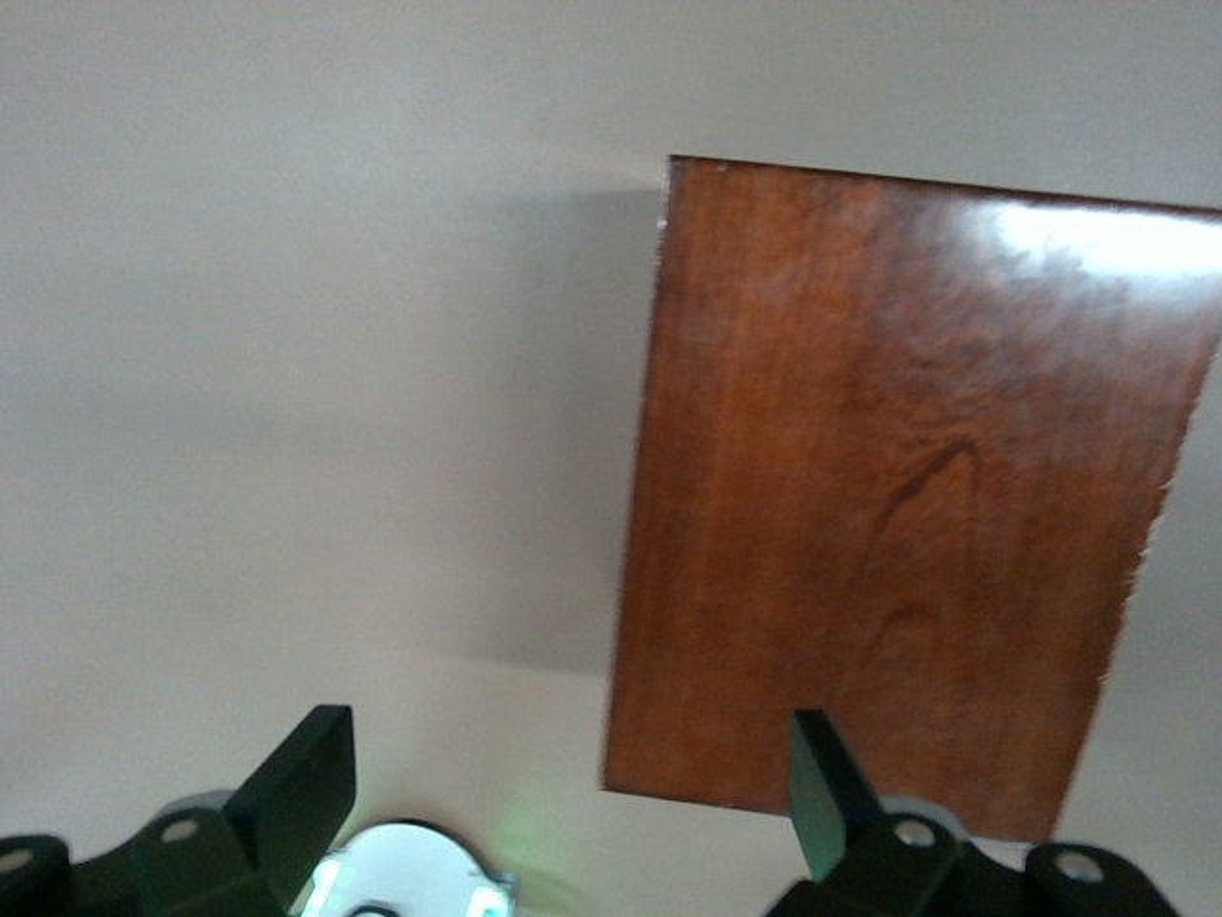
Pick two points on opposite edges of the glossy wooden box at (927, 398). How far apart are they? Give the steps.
Actual size ≈ 31.8 cm
Edge pixels: (885, 791), (951, 183)
Apparent size = √((951 − 885)² + (791 − 183)²) = 612 px
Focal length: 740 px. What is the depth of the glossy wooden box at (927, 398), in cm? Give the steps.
Depth = focal length × actual size ÷ apparent size = 740 × 31.8 ÷ 612 = 38.5 cm
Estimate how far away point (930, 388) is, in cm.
34.9
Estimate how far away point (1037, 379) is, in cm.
34.4
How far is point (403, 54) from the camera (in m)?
0.526
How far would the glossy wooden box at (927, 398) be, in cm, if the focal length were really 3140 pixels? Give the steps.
Depth = focal length × actual size ÷ apparent size = 3140 × 31.8 ÷ 612 = 163.2 cm
